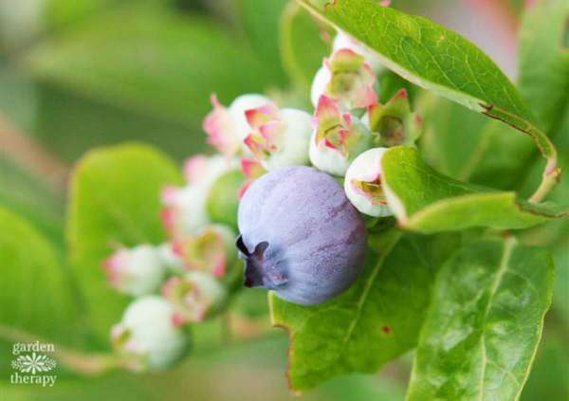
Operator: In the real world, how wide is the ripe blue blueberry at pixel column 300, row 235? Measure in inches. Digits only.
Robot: 0.6
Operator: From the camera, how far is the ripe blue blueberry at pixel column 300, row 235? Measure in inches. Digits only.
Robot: 4.6
